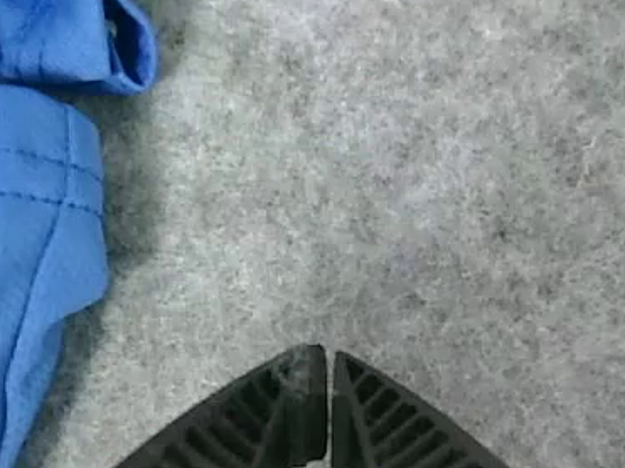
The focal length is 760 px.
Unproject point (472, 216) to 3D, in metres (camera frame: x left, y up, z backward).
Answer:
(-0.029, 0.003, -0.137)

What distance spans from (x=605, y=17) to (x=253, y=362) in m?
0.091

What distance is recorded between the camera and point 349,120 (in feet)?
0.465

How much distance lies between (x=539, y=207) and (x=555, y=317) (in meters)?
0.020

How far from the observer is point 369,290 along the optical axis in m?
0.138

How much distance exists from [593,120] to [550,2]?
24mm

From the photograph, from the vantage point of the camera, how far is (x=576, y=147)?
0.137 metres

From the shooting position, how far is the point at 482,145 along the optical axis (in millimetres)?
139

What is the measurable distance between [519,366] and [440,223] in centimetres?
3.0

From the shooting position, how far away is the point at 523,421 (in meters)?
0.133

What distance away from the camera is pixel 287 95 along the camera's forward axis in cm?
14.3

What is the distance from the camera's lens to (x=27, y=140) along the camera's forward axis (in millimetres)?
122

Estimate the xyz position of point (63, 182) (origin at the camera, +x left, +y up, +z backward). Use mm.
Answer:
(40, 8, -126)

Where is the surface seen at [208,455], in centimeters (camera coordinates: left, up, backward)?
(1.4, -2.9, -10.2)

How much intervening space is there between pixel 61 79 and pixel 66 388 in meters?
0.055

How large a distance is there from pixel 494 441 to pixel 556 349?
20mm

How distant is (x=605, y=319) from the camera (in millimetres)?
133

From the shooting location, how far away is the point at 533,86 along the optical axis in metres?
0.139
